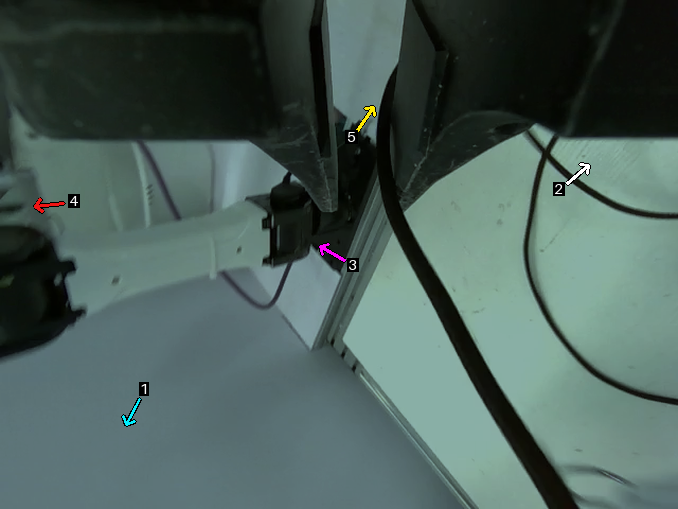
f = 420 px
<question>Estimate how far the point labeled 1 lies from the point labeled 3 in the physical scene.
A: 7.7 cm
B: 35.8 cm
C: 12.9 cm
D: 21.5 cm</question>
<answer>B</answer>
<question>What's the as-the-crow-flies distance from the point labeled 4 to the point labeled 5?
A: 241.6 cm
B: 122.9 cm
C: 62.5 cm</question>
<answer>C</answer>
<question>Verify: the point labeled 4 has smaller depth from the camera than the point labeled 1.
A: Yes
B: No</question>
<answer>B</answer>
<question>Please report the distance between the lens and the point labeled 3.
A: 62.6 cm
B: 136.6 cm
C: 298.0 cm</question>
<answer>A</answer>
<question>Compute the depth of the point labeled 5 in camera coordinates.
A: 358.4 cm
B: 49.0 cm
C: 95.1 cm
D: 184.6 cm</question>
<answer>B</answer>
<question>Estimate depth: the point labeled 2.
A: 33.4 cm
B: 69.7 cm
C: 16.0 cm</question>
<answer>A</answer>
